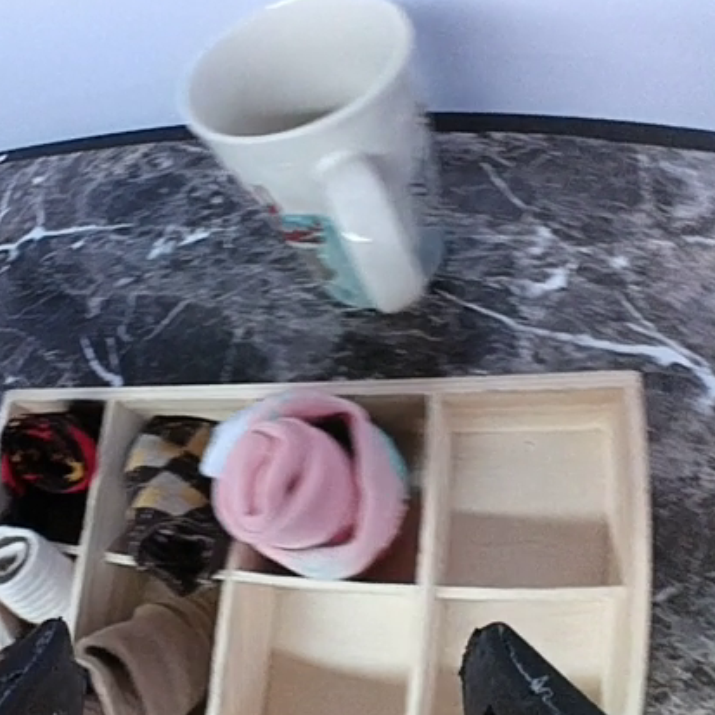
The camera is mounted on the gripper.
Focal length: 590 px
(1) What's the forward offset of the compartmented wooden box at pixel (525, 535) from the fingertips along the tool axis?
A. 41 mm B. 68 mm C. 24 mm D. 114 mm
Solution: D. 114 mm
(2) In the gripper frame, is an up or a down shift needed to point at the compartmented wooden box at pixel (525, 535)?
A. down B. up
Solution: A. down
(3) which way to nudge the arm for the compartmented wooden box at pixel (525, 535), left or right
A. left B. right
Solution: B. right
